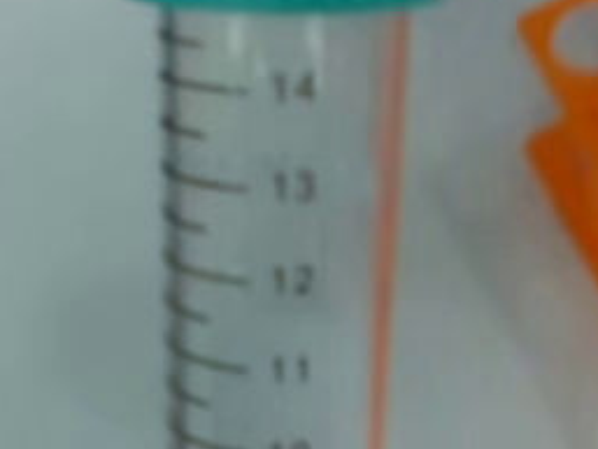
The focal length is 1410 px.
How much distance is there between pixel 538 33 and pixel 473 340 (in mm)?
74

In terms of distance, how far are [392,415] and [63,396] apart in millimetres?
83

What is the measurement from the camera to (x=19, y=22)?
0.402 m

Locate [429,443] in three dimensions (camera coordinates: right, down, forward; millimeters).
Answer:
(31, 52, 333)

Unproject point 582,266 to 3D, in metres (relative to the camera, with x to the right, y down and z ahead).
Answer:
(0.068, 0.010, 0.347)

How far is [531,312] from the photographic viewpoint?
343mm

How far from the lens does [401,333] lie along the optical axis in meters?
0.346

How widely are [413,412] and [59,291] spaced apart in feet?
0.320

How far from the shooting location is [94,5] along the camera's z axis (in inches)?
15.76

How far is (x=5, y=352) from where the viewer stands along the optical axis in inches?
14.14

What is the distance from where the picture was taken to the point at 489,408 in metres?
0.335

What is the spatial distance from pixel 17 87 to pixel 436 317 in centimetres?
13.5

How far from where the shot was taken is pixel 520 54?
37.3 centimetres

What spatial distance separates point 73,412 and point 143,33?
0.110m

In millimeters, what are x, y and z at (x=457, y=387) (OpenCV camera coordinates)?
(38, 39, 338)

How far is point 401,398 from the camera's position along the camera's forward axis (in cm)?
33.9

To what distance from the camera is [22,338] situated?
360 mm
